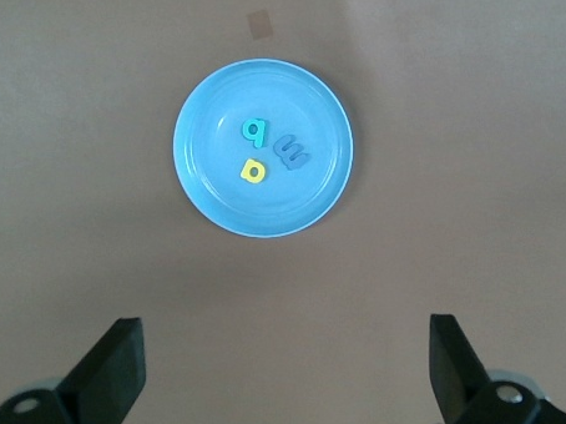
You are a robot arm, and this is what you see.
Q: If the gripper were to line up with the blue plate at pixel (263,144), would it shift left or right?
a. right b. left
A: b
Q: In this picture, how far from the camera is the blue plate?
a. 54.8 centimeters b. 27.8 centimeters
A: a
